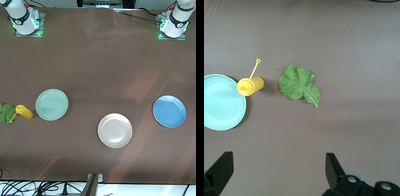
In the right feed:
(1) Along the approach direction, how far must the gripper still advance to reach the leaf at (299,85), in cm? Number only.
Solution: 39.0
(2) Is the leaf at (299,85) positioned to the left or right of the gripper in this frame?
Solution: right
